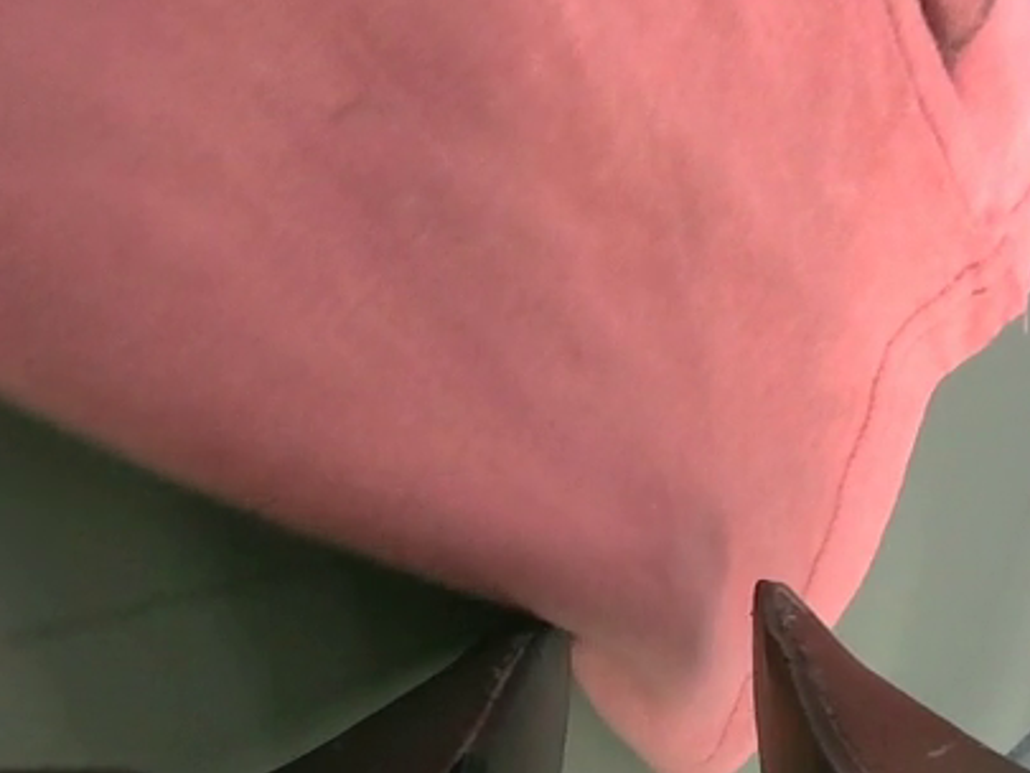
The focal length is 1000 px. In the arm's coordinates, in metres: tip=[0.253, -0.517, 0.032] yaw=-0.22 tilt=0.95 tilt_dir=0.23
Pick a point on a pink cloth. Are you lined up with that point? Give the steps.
Pink cloth: at (530, 225)
Spot straight below the gripper: (628, 584)
Offset right in the image ≈ -0.012 m
Offset up in the image ≈ 0.058 m
Image right, in the arm's axes = (cos(yaw), sin(yaw)) = (cos(-0.22), sin(-0.22)) = (0.976, -0.218)
Image up, in the arm's axes = (-sin(yaw), cos(yaw)) = (0.218, 0.976)
Move = offset right * image right + offset up * image up = -0.012 * (0.976, -0.218) + 0.058 * (0.218, 0.976) = (0.001, 0.059) m
Target = tip + move = (0.253, -0.517) + (0.001, 0.059) = (0.254, -0.458) m
Distance to move = sqrt(0.001^2 + 0.059^2) = 0.059 m
Lined up (within 0.02 m)? 0.059 >= 0.02, so no
